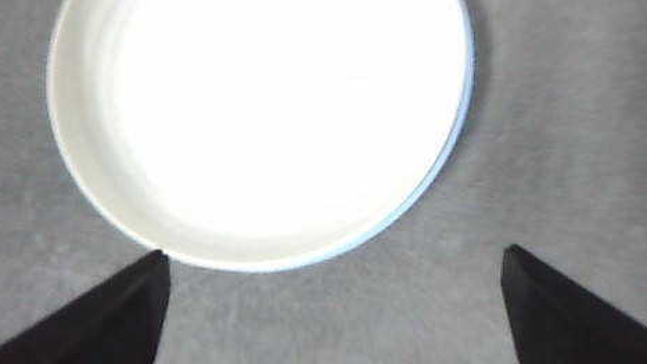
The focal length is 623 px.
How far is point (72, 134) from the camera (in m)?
0.319
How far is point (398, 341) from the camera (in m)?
0.285
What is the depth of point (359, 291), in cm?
29.5
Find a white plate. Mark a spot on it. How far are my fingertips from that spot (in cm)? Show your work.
Where the fingertips would meet: pixel (340, 268), depth ≈ 12.3 cm
White plate: pixel (257, 65), depth ≈ 33.2 cm
Ahead = object depth − fingertip depth = 33.2 − 12.3 = 20.9 cm
Right of the fingertips ≈ -4.3 cm
Down from the fingertips ≈ -5.8 cm
Straight-line distance = √(ahead² + right² + down²) = √(20.9² + (-4.3)² + (-5.8)²) = 22.1 cm
